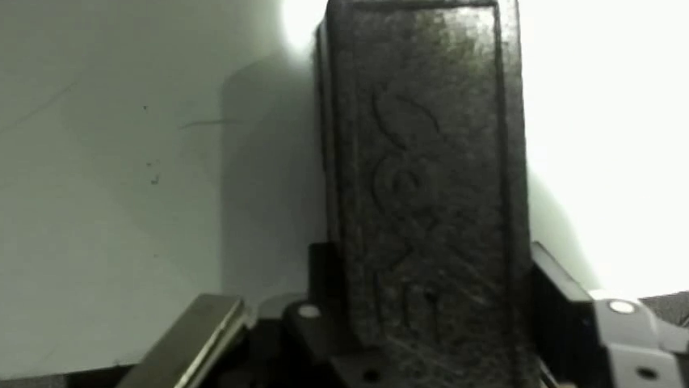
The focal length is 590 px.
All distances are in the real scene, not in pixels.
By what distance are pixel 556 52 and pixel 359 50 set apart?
0.071m

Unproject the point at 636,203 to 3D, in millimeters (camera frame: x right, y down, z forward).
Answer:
(89, 3, 184)

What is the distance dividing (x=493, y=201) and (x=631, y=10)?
8.4 cm

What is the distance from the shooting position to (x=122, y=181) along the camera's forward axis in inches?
7.36

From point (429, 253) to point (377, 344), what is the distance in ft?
0.085

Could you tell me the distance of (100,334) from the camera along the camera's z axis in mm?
184

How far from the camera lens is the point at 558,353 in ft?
0.455

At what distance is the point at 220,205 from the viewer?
0.186 m

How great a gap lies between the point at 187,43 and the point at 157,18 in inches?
0.50

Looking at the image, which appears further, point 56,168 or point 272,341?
point 56,168

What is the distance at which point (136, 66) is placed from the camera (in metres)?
0.188

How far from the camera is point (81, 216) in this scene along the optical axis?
0.187 metres

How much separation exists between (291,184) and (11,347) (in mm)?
103

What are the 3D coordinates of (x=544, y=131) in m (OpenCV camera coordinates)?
(0.061, -0.019, 0.185)

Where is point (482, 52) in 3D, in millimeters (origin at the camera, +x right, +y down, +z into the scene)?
(35, -36, 154)

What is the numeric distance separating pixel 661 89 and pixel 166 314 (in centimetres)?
16.8

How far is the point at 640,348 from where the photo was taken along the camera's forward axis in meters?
0.107

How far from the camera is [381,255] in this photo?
0.147 metres

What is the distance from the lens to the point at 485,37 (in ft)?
0.507

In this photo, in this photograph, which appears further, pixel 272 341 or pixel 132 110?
pixel 132 110
